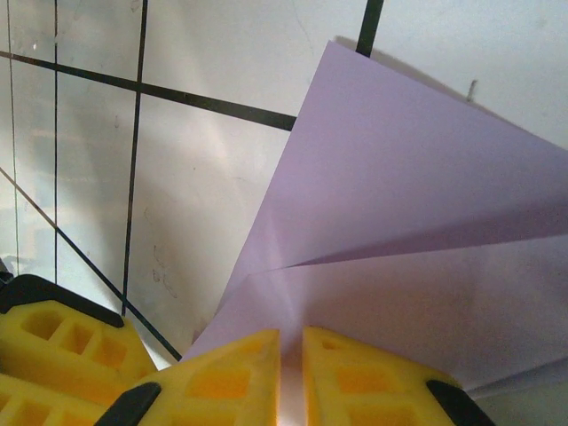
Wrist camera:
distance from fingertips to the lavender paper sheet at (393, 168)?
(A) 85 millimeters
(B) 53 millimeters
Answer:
B
